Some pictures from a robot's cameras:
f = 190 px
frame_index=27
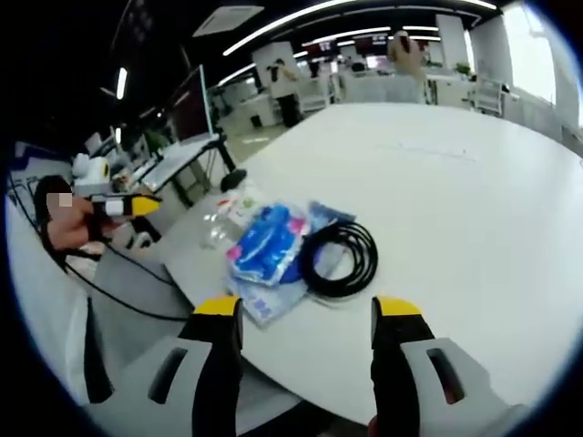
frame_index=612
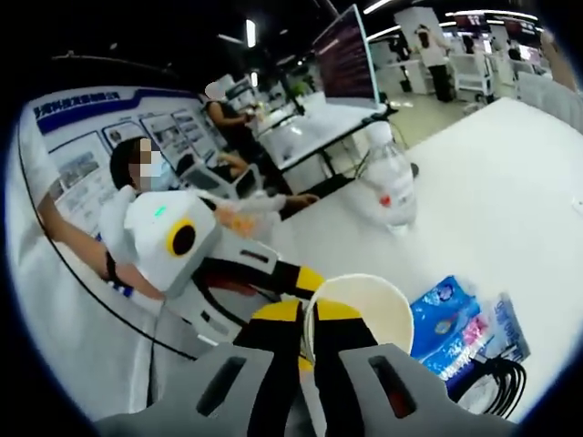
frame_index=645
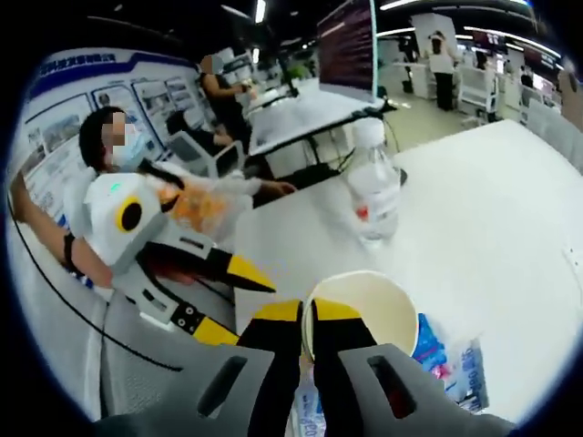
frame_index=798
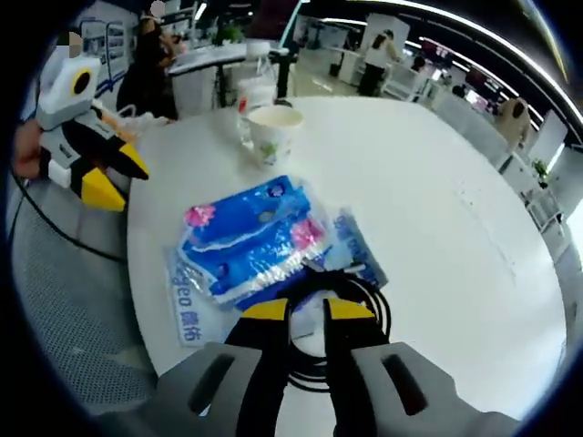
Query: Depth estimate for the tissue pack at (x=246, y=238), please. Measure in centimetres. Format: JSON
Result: {"result_cm": 16.2}
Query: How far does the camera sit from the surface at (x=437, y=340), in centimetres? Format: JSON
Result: {"result_cm": 14.7}
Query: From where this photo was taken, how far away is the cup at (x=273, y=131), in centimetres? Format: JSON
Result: {"result_cm": 21.2}
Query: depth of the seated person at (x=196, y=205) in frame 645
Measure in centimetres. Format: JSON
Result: {"result_cm": 57.8}
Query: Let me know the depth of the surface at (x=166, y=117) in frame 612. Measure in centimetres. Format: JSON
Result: {"result_cm": 227.3}
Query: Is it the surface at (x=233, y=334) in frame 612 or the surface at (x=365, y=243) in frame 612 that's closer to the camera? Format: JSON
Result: {"result": "surface at (x=233, y=334) in frame 612"}
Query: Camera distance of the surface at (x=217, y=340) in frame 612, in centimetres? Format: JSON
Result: {"result_cm": 10.8}
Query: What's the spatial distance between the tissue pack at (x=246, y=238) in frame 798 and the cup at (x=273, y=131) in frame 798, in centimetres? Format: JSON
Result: {"result_cm": 12.9}
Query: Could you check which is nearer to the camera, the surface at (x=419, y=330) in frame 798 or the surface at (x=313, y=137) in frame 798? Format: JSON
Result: {"result": "surface at (x=419, y=330) in frame 798"}
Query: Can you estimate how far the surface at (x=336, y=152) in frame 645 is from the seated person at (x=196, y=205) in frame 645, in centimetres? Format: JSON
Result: {"result_cm": 166.3}
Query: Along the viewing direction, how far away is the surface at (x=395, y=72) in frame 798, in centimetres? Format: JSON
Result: {"result_cm": 203.9}
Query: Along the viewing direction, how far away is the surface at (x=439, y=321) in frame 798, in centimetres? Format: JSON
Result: {"result_cm": 16.1}
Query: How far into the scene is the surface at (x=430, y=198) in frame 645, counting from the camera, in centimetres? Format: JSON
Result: {"result_cm": 28.9}
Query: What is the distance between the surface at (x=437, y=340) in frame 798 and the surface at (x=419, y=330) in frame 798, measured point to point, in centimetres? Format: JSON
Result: {"result_cm": 3.5}
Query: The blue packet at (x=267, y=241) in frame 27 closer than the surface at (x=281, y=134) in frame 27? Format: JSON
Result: {"result": true}
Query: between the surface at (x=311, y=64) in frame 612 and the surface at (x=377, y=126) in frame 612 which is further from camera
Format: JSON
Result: {"result": "surface at (x=311, y=64) in frame 612"}
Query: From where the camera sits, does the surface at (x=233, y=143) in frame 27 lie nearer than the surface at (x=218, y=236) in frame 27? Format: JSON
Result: {"result": false}
